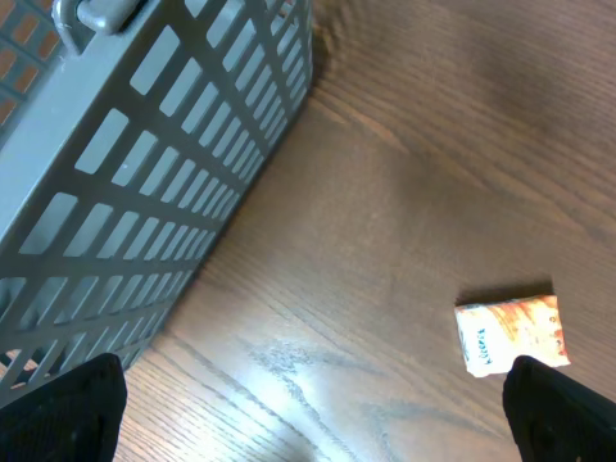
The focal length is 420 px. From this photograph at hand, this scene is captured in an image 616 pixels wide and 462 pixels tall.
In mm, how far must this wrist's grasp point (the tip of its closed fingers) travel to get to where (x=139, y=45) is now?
109

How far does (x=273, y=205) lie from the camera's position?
385 millimetres

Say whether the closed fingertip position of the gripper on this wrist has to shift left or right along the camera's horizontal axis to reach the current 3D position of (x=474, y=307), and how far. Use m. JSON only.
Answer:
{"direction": "right", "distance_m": 0.130}

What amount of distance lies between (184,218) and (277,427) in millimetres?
208

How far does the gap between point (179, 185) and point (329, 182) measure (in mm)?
163

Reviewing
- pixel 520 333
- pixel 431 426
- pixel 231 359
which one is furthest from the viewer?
pixel 231 359

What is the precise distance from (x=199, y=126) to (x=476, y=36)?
0.959 ft

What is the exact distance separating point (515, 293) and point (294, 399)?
208mm

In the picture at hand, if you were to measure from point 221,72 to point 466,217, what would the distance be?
24.7cm

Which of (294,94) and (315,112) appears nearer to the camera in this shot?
(294,94)

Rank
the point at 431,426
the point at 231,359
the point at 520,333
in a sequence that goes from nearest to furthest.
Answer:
the point at 520,333 → the point at 431,426 → the point at 231,359

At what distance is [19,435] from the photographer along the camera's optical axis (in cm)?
6.6

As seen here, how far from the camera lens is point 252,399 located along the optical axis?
36.8 cm

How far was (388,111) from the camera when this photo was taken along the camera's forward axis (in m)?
0.38

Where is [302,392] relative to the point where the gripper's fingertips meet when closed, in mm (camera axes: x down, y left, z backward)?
(106, 5, -267)

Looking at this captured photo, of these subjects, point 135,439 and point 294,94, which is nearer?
point 294,94

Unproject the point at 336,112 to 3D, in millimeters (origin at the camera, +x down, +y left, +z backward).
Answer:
(-110, -27, -387)

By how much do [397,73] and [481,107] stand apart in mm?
82

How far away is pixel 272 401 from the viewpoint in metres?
0.36

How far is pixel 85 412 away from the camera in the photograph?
0.273 ft

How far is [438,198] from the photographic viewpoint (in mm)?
364

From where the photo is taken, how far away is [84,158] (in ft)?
0.49

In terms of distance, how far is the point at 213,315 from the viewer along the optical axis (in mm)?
382

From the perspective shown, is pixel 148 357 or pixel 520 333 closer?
pixel 520 333

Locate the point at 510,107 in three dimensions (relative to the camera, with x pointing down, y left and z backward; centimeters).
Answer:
(-10.9, -17.8, -36.4)

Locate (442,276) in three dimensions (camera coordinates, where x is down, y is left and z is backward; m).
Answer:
(0.039, -0.115, -0.356)

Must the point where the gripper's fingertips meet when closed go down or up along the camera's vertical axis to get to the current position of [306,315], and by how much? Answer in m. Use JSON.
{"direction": "down", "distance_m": 0.040}
